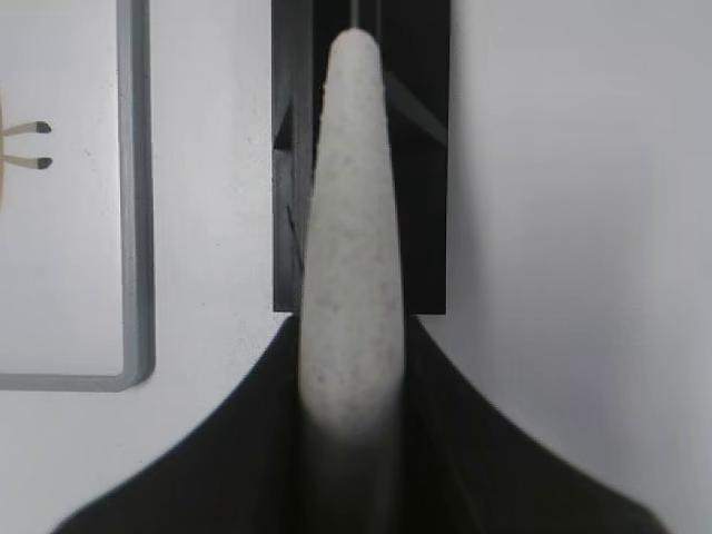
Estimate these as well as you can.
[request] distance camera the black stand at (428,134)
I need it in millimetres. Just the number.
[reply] 215
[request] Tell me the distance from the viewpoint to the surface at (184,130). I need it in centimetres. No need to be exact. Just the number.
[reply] 25
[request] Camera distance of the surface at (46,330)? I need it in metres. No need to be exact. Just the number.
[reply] 0.25
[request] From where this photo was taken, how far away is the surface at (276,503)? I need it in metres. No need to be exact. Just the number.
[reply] 0.07
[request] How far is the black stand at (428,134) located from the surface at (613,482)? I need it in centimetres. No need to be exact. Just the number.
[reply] 18
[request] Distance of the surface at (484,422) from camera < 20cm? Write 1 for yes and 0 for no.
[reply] 1
